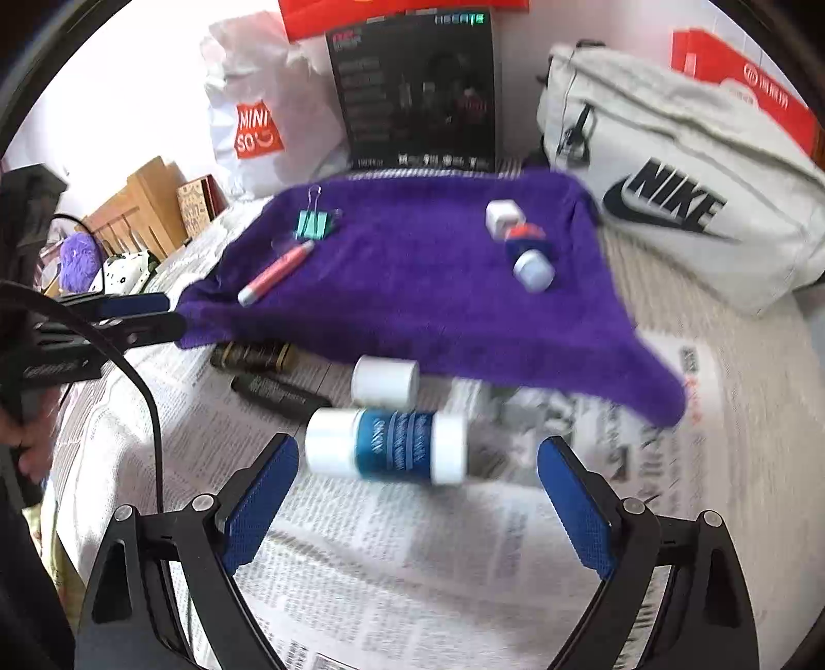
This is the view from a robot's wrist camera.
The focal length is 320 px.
Do you know how wide the white cylinder located at (422,447) is in centimeters? Digits only. Answer: 3.2
Report the point-to-point distance between the white cylinder located at (422,447) and the purple towel located at (411,278). [centimeters] Digits only. Answer: 14.8
Which of these two is further from the camera: the white cylinder located at (422,447), the purple towel? Answer: purple towel
